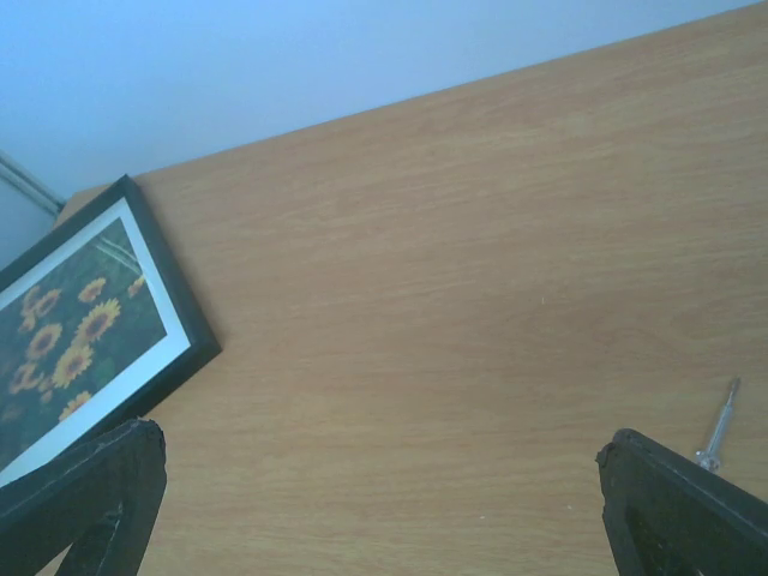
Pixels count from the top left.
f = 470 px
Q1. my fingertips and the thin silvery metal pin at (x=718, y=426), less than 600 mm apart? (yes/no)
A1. yes

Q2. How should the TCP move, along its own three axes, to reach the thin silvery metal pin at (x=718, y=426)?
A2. 213 mm right, 139 mm down, 159 mm forward

